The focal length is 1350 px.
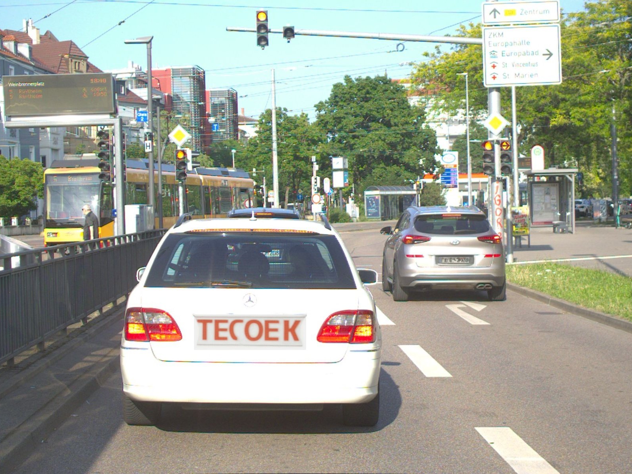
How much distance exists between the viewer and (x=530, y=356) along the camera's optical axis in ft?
48.3

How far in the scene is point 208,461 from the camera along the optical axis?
8320mm

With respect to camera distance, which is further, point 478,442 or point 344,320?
point 478,442

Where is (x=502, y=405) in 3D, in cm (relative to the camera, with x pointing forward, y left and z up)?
(1095, -150, -136)

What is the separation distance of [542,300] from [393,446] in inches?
592

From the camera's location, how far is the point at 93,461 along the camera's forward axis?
27.2 ft

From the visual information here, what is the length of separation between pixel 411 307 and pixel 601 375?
911 cm

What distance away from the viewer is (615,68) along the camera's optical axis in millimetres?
61114

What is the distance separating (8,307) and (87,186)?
3792 cm

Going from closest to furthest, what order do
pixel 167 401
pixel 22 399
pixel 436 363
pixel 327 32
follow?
pixel 167 401, pixel 22 399, pixel 436 363, pixel 327 32

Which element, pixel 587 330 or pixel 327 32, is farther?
pixel 327 32

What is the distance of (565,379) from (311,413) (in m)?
4.89

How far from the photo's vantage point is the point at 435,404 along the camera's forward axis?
35.8 ft

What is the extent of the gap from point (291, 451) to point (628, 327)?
10.1 metres

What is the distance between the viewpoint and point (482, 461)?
27.7ft

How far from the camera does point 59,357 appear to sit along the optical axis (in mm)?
12443

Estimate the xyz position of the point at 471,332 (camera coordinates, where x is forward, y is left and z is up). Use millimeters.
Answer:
(17413, -2002, -1222)

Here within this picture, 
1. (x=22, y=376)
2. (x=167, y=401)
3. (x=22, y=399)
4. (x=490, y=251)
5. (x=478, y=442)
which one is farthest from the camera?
(x=490, y=251)

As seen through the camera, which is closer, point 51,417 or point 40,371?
point 51,417

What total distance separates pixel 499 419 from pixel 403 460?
6.64 ft

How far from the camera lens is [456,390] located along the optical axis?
11771 millimetres

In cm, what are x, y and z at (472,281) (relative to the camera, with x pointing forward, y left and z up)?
(2244, -259, -73)

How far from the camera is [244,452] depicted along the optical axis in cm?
865
